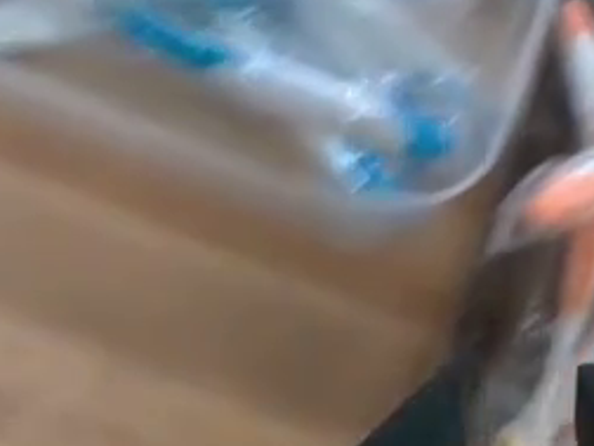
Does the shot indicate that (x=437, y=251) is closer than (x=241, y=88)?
No

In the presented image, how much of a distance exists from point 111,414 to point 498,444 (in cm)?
11.6

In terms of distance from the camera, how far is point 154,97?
0.26 m

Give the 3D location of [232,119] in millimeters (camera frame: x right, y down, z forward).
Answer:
(-19, -33, 255)

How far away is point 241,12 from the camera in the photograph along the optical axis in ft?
0.71

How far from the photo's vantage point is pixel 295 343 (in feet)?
0.82

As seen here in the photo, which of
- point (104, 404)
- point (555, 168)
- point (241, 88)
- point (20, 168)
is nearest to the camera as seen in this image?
point (555, 168)

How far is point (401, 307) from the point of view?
0.837 ft

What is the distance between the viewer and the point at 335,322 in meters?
0.25

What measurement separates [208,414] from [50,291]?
6.1 centimetres

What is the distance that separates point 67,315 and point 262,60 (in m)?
0.10

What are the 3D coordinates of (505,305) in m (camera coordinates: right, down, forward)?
(0.063, 0.025, 0.225)

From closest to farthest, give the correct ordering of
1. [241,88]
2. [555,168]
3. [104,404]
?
[555,168], [241,88], [104,404]

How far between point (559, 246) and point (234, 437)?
0.380ft

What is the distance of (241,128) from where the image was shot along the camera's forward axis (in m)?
0.26

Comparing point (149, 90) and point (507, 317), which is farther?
point (149, 90)

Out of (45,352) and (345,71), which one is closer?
(345,71)

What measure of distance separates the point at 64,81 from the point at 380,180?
0.11 meters

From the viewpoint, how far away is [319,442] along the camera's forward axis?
0.793 feet

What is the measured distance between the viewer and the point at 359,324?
253mm

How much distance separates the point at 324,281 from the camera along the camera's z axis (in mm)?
257

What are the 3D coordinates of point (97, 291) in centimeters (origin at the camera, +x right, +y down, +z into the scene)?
(-6.0, 2.2, 25.3)
